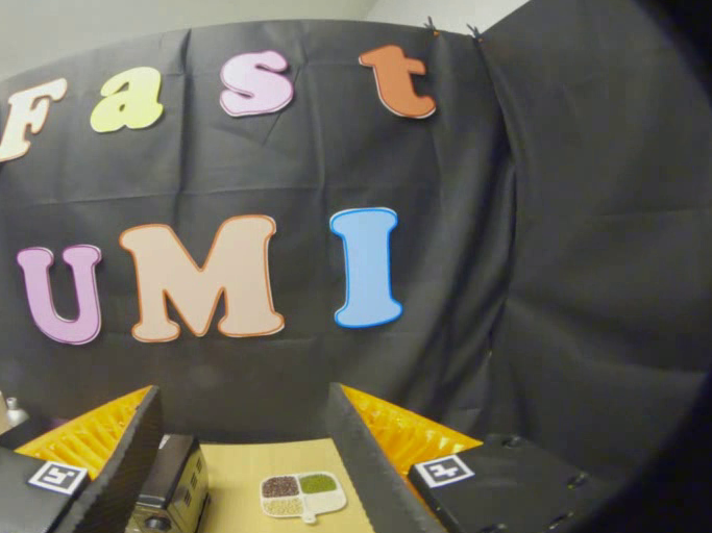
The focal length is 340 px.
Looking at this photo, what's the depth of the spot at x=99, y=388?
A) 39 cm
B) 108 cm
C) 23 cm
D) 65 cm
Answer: D
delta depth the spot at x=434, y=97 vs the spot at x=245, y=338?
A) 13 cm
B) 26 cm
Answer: A
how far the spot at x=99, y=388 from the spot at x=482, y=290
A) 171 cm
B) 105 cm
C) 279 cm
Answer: B
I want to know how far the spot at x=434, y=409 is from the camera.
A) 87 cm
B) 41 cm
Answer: A
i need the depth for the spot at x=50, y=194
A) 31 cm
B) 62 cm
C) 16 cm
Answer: B
